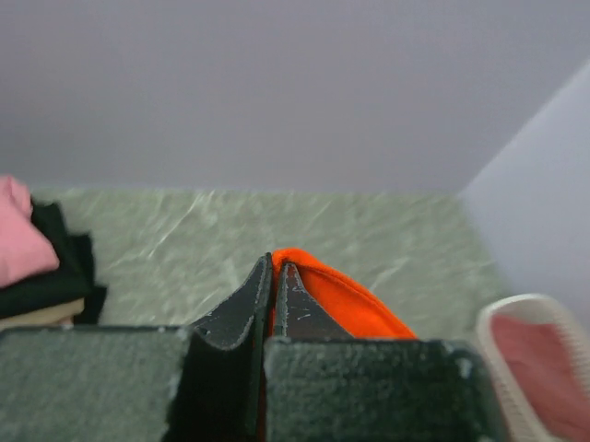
Q: How far off is the point at x=206, y=240 from whoever took this picture? Round it.
A: Around 27in.
Q: i need the depth for the point at x=120, y=79
Round it.
A: Somewhere near 21in.
Q: I need to know: is the point at x=580, y=219 nearer the camera than the point at x=299, y=259 is? Reply YES or NO.
A: NO
